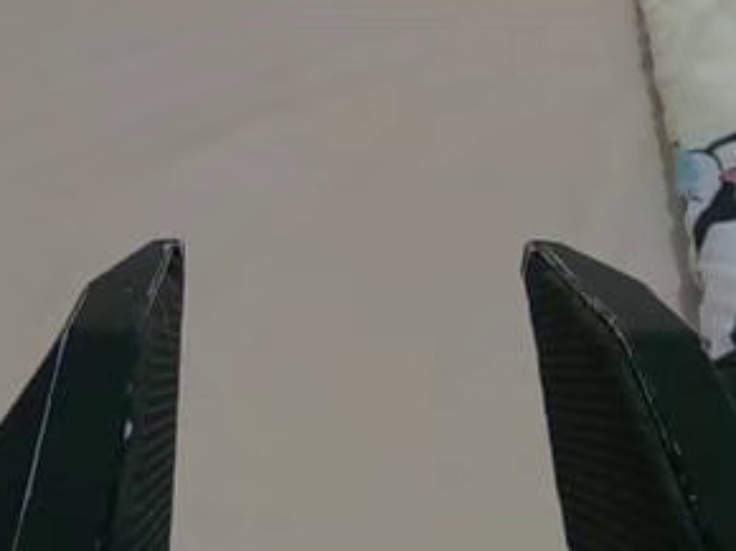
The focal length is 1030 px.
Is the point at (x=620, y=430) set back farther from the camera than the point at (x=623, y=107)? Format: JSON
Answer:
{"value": false}
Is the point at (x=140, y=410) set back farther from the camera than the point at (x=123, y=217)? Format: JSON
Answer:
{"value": false}
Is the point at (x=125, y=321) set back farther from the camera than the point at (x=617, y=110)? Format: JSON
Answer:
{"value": false}
